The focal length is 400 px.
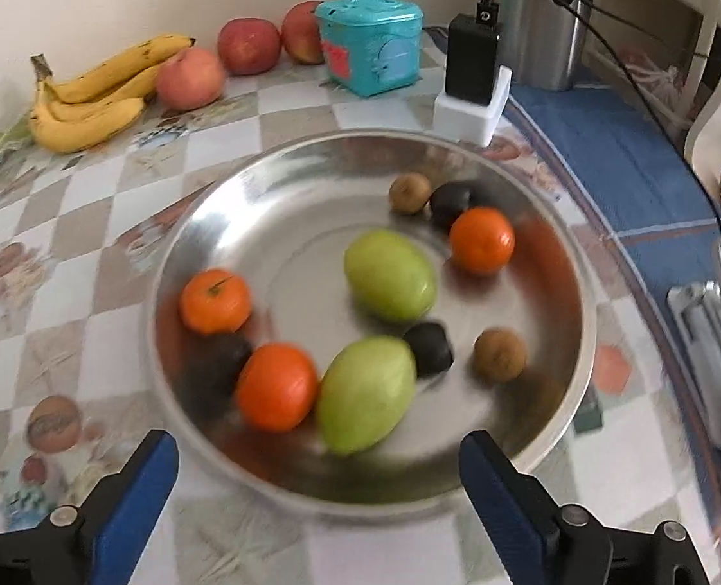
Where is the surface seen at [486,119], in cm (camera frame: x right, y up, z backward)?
(10.0, 13.5, -27.6)

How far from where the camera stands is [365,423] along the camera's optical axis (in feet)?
0.501

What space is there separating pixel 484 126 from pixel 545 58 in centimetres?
17.6

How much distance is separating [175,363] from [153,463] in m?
0.100

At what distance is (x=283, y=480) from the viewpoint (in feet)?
0.473

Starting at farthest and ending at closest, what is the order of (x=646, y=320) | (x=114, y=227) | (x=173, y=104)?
(x=173, y=104) > (x=114, y=227) > (x=646, y=320)

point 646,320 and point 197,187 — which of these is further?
point 197,187

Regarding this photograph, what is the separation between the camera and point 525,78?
14.21 inches

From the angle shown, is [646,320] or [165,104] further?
[165,104]

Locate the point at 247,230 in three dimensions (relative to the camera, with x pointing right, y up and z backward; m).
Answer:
(-0.071, 0.041, -0.242)

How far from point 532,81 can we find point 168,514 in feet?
1.609

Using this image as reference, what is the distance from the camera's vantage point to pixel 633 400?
0.176 metres

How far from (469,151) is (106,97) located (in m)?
0.396

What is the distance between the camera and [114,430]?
0.177 metres

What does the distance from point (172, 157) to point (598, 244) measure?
1.130ft

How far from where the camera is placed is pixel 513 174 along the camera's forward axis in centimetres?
22.6

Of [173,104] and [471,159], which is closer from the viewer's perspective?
[471,159]

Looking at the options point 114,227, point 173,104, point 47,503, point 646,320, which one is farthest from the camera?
point 173,104

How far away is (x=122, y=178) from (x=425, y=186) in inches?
10.22

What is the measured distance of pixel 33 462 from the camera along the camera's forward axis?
0.530 ft

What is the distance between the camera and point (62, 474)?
159mm

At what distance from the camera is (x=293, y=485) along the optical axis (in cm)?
14.3

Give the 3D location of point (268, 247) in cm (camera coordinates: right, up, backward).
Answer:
(-5.7, 2.8, -23.9)
